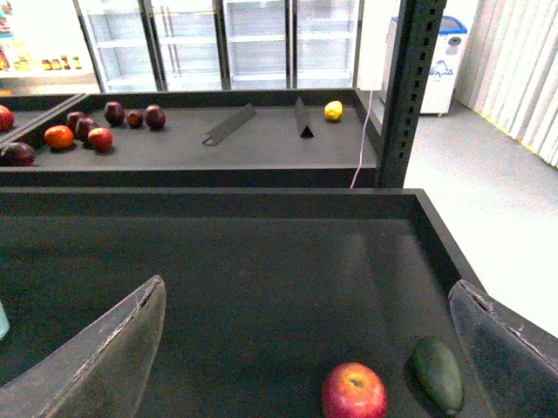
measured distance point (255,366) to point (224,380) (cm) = 5
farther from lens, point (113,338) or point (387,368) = point (387,368)
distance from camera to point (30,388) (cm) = 6
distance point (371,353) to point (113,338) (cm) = 51
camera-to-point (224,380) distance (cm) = 49
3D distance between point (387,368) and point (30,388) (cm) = 51
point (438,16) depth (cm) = 58
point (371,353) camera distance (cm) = 51
